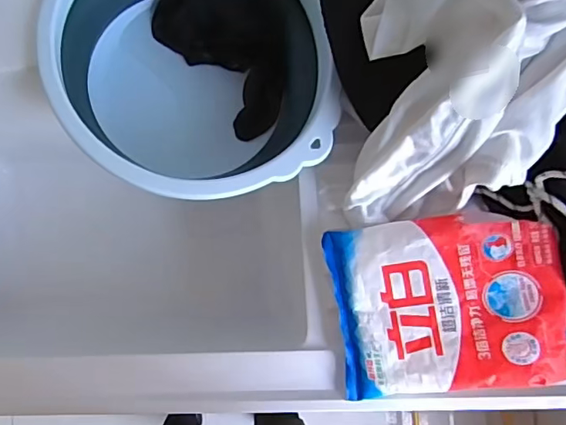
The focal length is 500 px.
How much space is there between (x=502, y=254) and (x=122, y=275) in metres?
0.55

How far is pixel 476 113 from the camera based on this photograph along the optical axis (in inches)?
16.71

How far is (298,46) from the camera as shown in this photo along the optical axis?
0.56 m

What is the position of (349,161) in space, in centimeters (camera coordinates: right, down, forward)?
(6.0, -4.7, 53.1)

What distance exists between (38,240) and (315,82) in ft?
1.47

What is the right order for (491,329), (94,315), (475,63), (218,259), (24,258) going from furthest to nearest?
1. (218,259)
2. (94,315)
3. (24,258)
4. (491,329)
5. (475,63)

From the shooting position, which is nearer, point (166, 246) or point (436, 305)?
point (436, 305)

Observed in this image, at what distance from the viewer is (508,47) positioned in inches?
15.65

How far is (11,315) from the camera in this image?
2.120 feet

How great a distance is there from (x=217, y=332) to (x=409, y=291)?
0.43 m

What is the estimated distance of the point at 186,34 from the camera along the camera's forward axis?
0.57 m

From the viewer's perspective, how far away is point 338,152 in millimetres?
533

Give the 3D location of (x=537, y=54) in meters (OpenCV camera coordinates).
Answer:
(0.185, -0.116, 0.443)

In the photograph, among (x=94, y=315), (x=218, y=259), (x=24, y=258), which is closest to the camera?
(x=24, y=258)

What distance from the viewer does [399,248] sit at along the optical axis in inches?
19.47

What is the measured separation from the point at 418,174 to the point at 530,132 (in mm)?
89

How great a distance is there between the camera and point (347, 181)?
0.53 meters

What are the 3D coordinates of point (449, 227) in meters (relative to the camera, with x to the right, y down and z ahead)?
(0.141, 0.017, 0.487)

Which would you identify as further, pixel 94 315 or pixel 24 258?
pixel 94 315

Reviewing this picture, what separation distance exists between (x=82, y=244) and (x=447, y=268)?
527 mm

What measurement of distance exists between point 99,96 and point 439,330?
0.45m

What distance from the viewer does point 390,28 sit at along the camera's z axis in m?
0.46

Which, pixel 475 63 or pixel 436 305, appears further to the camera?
pixel 436 305
